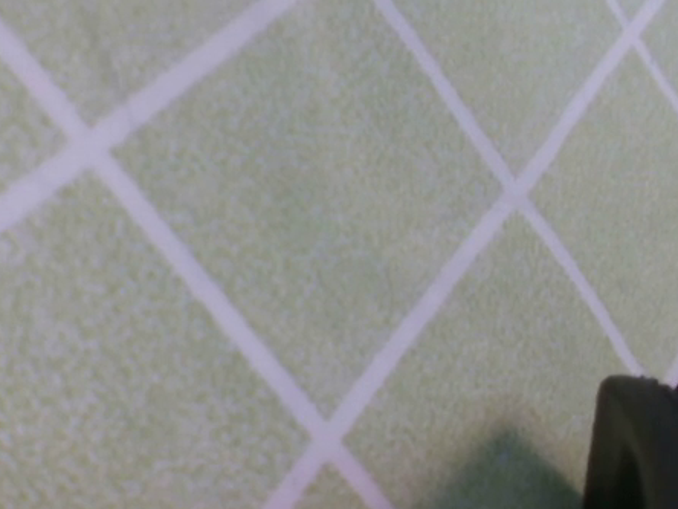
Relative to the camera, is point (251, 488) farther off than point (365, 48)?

No

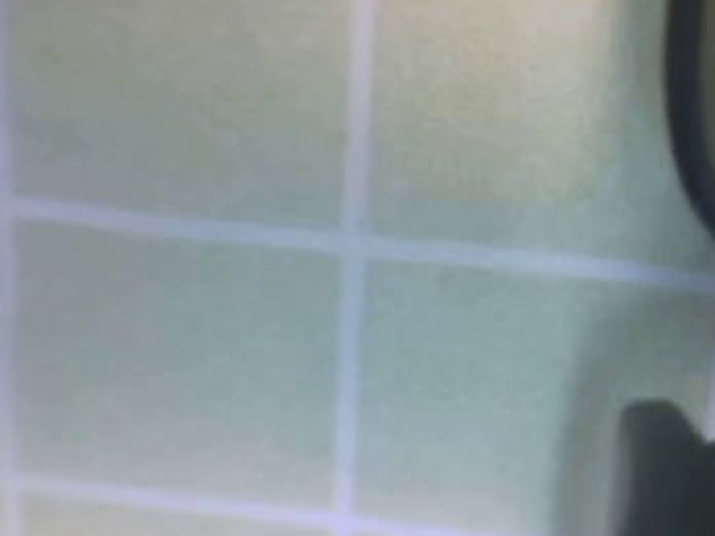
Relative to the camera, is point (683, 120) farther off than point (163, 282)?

No

